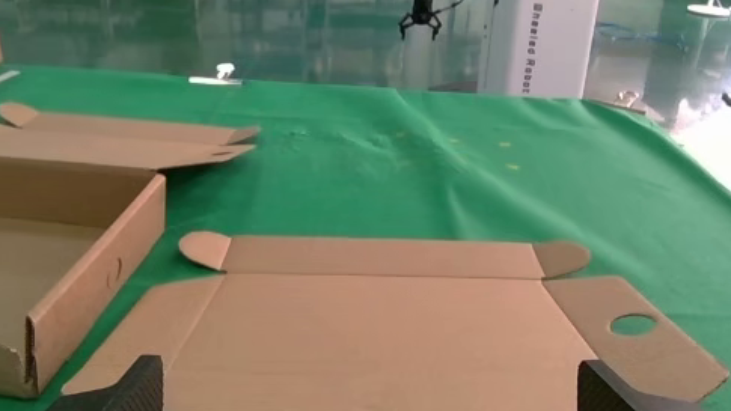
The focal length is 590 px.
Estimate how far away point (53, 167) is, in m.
0.463
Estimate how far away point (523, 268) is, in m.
0.417
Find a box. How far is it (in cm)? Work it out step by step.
Position in the image: (373, 359)
Edges: (95, 353), (724, 369)
Size in the image = √((724 − 95)² + (369 − 353)²) = 629 px
True size ≈ 34.7 cm
Depth = focal length × true size ÷ size in the image = 590 × 34.7 ÷ 629 = 32.5 cm
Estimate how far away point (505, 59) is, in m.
1.570
